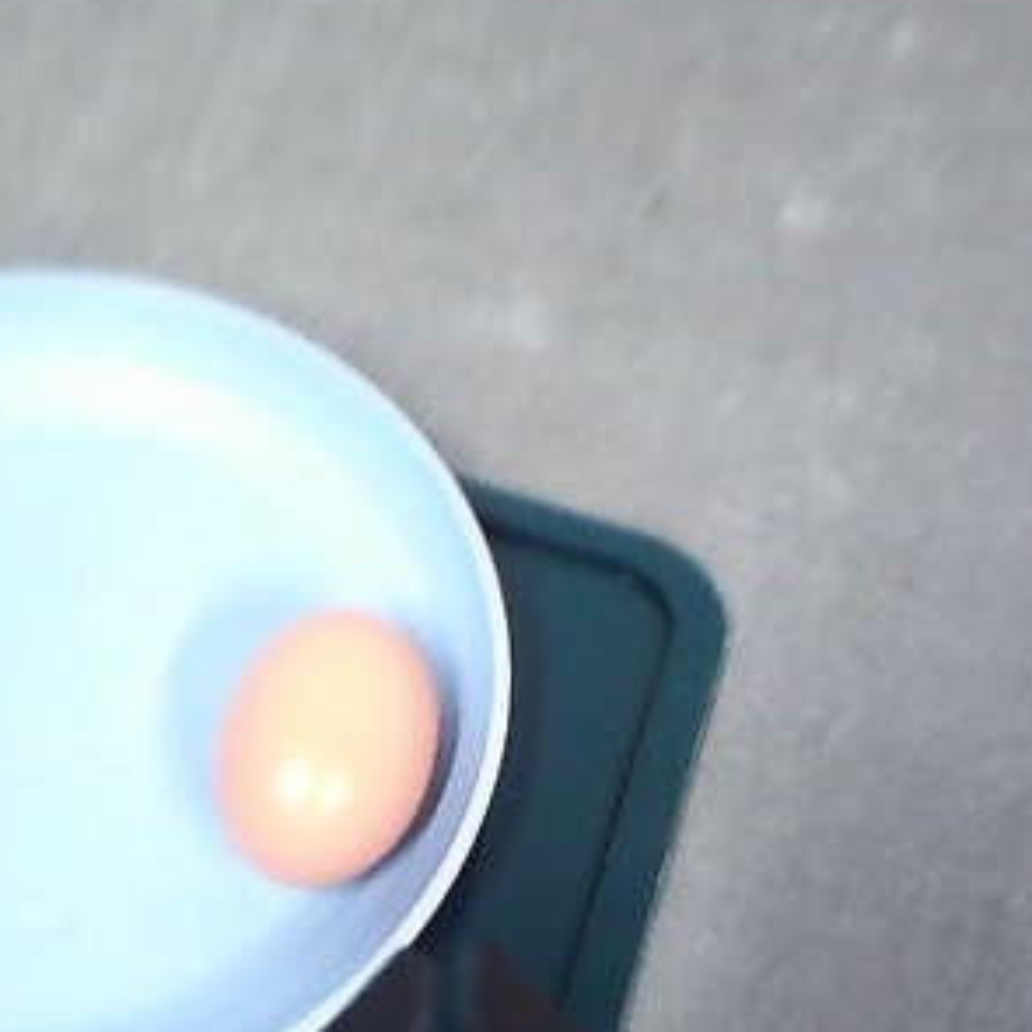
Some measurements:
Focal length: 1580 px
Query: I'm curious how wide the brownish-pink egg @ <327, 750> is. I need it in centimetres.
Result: Approximately 4.2 centimetres
